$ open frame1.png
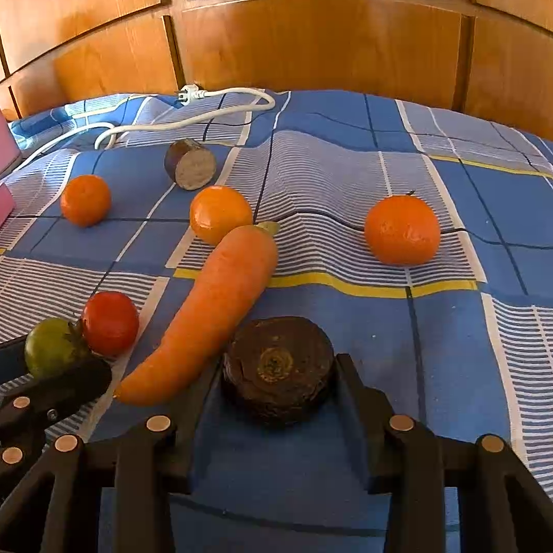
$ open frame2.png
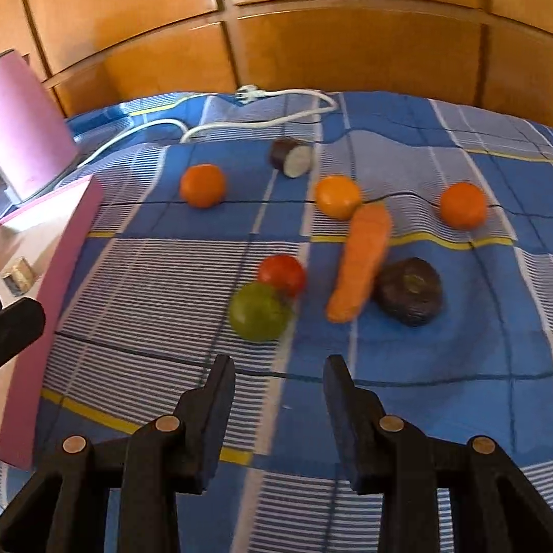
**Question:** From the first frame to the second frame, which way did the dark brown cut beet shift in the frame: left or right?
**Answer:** right

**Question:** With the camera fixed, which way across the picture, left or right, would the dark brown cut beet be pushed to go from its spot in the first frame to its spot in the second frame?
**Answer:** right

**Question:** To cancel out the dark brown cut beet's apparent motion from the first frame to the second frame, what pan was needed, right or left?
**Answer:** right

